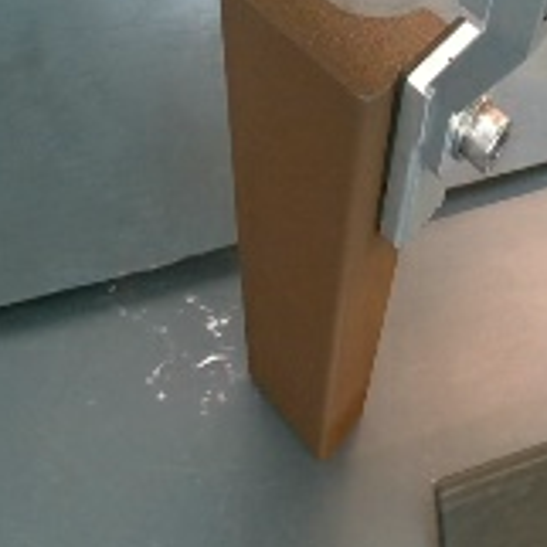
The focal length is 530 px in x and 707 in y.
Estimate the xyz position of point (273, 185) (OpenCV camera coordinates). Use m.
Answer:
(0.000, -0.019, 0.155)

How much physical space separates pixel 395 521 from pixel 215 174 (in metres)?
0.145

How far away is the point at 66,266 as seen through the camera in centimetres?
26.2

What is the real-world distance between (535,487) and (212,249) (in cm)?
16.2

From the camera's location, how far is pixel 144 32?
10.09 inches

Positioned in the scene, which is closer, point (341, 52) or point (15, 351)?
point (341, 52)

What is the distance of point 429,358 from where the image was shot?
24.5cm

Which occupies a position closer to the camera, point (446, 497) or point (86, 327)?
point (446, 497)

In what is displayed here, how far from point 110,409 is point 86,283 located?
5.0 centimetres

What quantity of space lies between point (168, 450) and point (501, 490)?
5.27 inches

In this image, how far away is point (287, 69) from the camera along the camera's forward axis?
0.125 meters

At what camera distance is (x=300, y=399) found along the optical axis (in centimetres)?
21.6

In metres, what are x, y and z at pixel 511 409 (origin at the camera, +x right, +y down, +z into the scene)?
(0.105, 0.045, 0.231)

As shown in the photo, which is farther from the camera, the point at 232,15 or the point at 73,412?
the point at 73,412

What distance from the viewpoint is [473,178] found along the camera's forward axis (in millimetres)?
281

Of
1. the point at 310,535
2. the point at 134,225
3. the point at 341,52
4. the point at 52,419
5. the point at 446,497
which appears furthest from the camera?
the point at 134,225

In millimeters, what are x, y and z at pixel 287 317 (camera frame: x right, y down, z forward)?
(5, 12, 192)

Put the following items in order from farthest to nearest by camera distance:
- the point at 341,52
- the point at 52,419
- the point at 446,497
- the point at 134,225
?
1. the point at 134,225
2. the point at 52,419
3. the point at 446,497
4. the point at 341,52

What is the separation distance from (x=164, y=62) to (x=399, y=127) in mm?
171

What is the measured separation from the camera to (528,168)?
28.7 cm

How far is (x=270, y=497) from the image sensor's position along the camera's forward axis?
22.1 cm

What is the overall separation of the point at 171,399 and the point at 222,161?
8.9cm

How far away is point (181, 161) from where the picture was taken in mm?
263
